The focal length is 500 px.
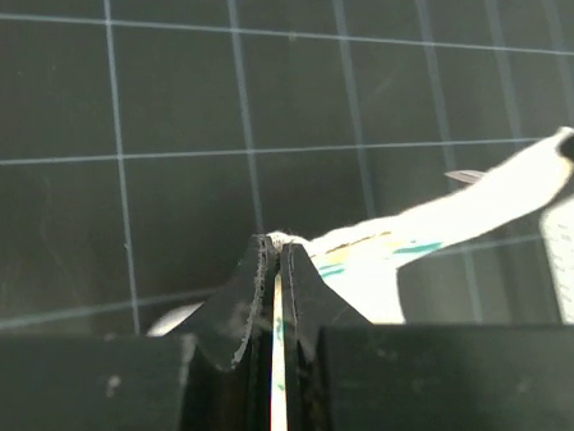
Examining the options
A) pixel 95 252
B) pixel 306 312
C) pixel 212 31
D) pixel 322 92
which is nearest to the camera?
pixel 306 312

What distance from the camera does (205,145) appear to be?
40.2 centimetres

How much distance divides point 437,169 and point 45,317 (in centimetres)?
36.8

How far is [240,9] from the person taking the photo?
431 mm

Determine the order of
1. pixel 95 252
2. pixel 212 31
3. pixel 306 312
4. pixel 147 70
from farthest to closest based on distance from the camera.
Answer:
pixel 212 31, pixel 147 70, pixel 95 252, pixel 306 312

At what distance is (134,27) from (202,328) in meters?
0.366

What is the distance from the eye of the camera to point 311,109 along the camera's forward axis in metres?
0.447

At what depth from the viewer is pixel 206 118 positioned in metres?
0.405

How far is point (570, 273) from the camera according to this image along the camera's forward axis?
0.511m

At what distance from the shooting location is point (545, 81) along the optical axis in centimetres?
58.4

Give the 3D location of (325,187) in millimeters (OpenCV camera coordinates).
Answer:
(34, -25, 442)

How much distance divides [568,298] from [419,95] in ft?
0.859

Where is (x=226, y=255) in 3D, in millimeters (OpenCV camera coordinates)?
(-47, 31, 398)

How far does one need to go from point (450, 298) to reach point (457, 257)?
4.0cm

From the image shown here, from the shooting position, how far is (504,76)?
0.556 meters

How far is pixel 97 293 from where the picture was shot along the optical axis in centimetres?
35.5

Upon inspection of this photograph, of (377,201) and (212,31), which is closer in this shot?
(212,31)

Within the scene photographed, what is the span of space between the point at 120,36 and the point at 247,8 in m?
0.115

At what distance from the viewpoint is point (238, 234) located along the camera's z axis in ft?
1.323

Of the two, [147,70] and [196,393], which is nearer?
[196,393]

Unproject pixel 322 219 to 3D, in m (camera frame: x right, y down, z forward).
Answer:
(0.031, 0.003, 0.436)

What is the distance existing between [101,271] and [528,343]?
14.09 inches

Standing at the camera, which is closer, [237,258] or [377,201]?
[237,258]
